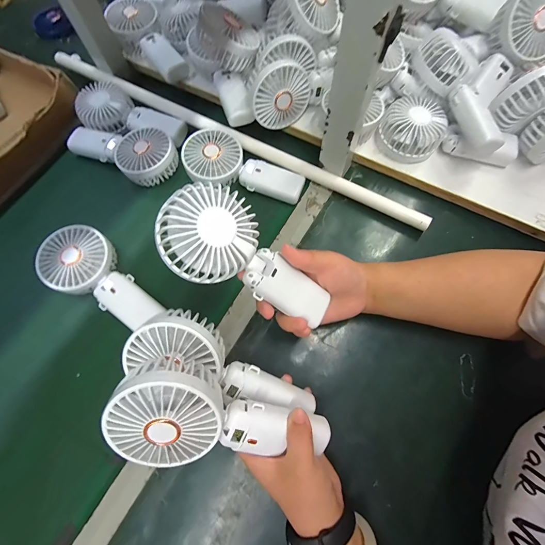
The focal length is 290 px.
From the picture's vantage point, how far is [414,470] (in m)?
0.31

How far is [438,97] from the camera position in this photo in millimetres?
405

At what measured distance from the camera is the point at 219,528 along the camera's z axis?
0.30m

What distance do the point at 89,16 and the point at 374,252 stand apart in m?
0.55

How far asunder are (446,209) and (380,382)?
0.866 ft

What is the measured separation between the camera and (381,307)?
32.4cm

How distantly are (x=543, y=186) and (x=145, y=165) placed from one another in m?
0.56

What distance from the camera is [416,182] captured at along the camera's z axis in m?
0.42

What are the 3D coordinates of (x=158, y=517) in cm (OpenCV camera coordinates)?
(-11.7, 25.2, 30.0)

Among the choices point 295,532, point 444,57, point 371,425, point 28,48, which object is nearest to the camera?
point 295,532

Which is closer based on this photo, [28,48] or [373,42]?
[373,42]

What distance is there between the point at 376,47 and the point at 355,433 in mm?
382

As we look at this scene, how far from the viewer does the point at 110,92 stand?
0.47 m

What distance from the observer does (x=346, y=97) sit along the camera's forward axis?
0.31 m

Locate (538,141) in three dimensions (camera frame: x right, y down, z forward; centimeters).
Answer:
(34.4, -17.0, 37.7)

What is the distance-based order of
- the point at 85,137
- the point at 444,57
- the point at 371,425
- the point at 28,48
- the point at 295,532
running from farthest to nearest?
1. the point at 28,48
2. the point at 85,137
3. the point at 444,57
4. the point at 371,425
5. the point at 295,532

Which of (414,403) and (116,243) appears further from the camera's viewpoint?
(116,243)

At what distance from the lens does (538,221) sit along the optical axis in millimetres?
383

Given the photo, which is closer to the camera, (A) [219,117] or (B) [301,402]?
(B) [301,402]

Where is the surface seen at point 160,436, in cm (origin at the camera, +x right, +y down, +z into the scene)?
(-8.6, 12.6, 22.4)

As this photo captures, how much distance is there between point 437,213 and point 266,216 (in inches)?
9.88

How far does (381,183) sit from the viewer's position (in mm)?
447

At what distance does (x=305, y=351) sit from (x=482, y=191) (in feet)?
1.06
